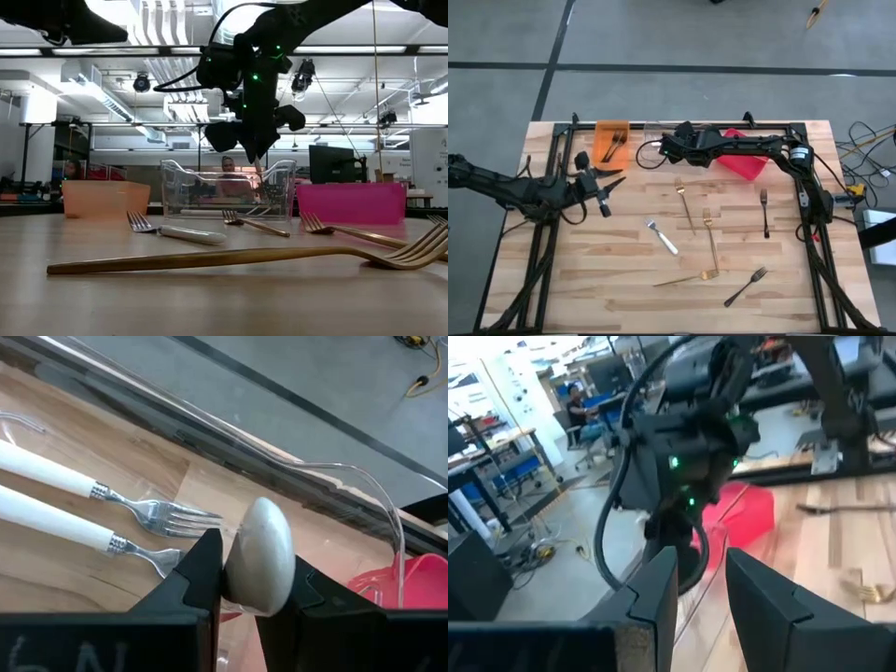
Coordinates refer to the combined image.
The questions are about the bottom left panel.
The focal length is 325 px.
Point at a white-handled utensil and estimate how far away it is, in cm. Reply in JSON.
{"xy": [261, 553], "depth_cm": 7.1}
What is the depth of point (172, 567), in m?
0.214
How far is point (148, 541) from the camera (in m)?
0.215
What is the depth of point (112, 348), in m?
1.328
